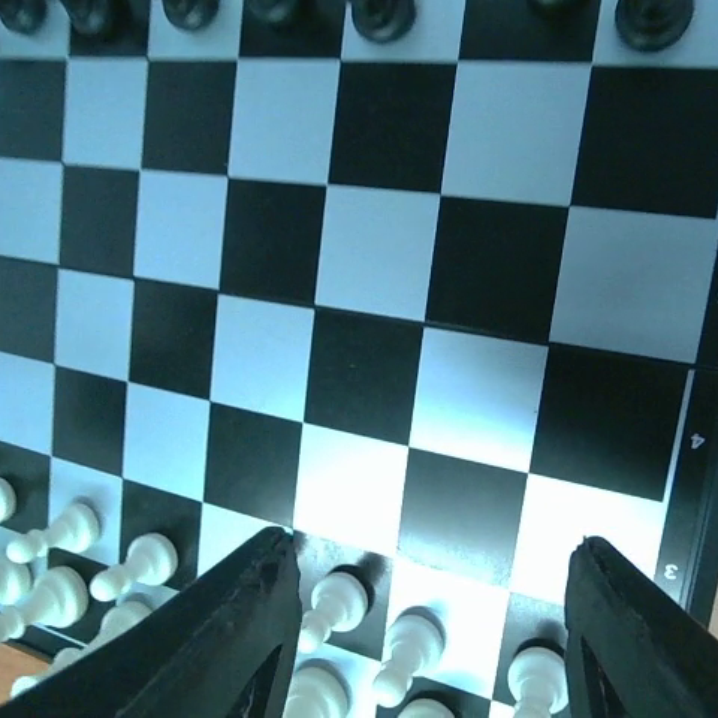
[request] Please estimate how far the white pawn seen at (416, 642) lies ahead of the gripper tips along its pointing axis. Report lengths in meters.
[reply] 0.030
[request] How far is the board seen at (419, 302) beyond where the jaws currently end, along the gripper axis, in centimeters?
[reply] 6.8
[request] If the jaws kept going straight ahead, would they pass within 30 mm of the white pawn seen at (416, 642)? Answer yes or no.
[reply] no
